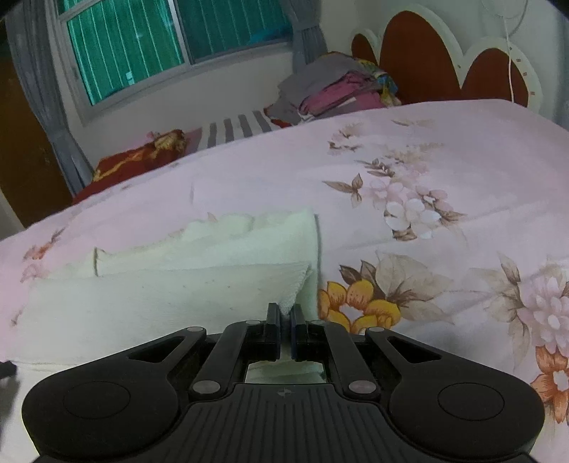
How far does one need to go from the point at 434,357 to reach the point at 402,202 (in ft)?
0.712

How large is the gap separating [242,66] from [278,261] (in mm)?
1756

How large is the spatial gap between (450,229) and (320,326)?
0.188 metres

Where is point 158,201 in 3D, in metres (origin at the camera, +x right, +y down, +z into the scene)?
(-0.182, -0.065, 0.343)

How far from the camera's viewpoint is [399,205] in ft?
0.826

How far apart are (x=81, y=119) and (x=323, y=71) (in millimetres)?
1681

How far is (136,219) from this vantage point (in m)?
0.323

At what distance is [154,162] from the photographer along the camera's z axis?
1016 millimetres

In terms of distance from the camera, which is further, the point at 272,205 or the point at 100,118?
the point at 100,118

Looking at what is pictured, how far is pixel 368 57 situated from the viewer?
1.277 meters

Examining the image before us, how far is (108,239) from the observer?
0.300 meters

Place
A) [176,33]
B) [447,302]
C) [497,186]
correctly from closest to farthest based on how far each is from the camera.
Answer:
[447,302], [497,186], [176,33]

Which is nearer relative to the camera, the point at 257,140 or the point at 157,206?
the point at 157,206

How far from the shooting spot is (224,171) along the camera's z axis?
1.201 ft

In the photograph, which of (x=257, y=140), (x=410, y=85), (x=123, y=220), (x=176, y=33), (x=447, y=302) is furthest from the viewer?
(x=176, y=33)

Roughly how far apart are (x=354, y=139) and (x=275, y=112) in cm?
124.1

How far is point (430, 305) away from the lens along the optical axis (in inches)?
6.57

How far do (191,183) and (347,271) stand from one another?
10.54 inches

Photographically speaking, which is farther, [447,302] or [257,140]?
[257,140]

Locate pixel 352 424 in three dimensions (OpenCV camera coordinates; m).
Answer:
(0.014, 0.036, 0.044)

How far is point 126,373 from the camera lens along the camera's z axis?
55 mm

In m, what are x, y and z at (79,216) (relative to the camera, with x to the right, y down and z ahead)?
(-0.386, -0.057, 0.380)

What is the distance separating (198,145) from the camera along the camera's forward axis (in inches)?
52.28
